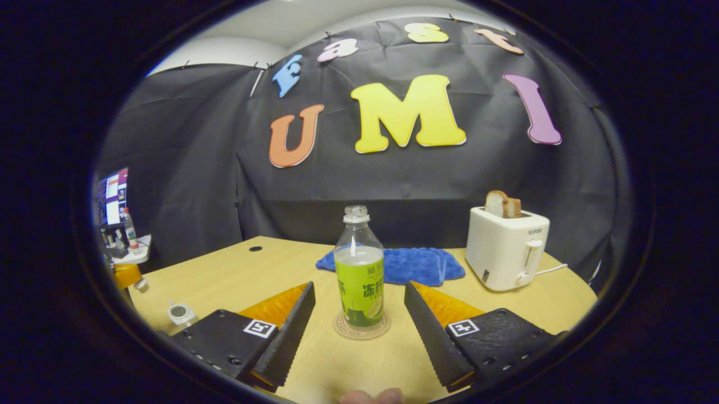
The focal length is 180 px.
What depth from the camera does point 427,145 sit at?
487mm

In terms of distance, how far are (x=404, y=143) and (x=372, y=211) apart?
26.8cm

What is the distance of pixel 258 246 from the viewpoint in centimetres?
65.9

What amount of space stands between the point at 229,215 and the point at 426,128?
110.0cm

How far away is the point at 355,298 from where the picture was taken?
0.200 metres

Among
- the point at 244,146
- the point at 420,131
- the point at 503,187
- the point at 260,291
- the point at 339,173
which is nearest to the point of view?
the point at 260,291

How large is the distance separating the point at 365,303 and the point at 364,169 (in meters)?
0.473

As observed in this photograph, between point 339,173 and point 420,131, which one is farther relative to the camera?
point 339,173

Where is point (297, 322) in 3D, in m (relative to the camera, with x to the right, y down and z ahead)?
(-0.041, 0.084, 0.087)

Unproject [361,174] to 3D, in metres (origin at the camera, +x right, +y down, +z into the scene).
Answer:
(0.001, -0.120, 0.588)

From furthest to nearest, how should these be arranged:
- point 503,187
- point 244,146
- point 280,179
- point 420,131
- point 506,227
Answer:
point 244,146
point 280,179
point 420,131
point 503,187
point 506,227

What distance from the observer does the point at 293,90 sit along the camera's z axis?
73.5 cm

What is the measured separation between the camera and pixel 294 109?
72.5 cm

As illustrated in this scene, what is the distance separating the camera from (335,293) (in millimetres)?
341

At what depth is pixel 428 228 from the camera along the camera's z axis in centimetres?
52.2

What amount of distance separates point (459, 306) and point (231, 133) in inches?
51.90

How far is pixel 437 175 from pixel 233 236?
1.101 metres

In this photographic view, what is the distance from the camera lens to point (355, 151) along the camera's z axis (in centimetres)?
59.5

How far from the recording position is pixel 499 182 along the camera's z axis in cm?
39.5

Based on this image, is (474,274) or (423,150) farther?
(423,150)

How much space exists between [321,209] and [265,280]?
1.187 feet

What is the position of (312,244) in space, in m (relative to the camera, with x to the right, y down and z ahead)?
(-0.191, 0.171, 0.675)

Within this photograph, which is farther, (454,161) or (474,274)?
(454,161)
